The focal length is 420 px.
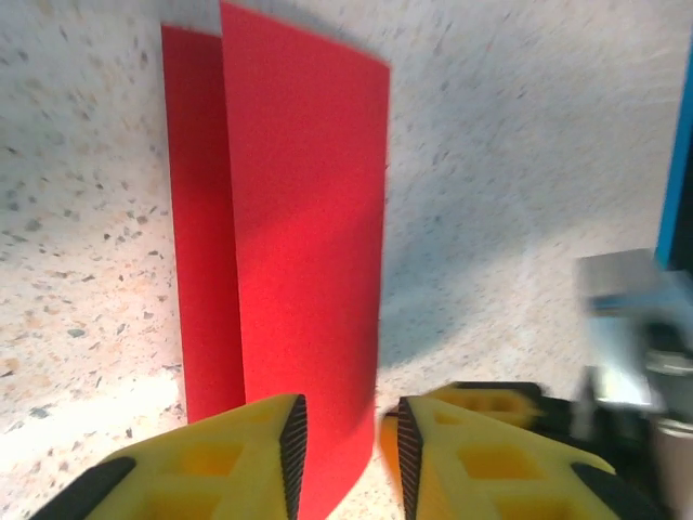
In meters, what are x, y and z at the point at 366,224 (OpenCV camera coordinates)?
(0.009, -0.016, 0.196)

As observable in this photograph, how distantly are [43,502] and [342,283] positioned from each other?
130mm

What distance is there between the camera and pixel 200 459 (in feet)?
0.235

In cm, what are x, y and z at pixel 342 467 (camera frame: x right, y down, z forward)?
(-0.2, 10.6, 21.3)

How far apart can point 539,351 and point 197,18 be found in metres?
0.329

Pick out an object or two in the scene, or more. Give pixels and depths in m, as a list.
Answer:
- paper [309,216]: 0.171 m

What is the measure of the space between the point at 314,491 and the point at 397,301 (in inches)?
3.98

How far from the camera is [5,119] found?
11.2 centimetres

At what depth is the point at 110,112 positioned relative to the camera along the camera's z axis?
12.6cm

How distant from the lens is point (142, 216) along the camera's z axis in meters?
0.137

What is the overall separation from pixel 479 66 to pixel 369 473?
0.764 ft

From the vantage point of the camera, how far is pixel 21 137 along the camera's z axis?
11.4 cm

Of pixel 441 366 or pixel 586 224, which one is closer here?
pixel 441 366

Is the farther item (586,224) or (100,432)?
(586,224)

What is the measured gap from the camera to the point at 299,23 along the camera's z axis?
0.519ft

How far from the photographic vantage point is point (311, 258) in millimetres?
175

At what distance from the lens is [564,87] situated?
28.8 cm

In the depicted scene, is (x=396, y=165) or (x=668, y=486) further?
(x=396, y=165)
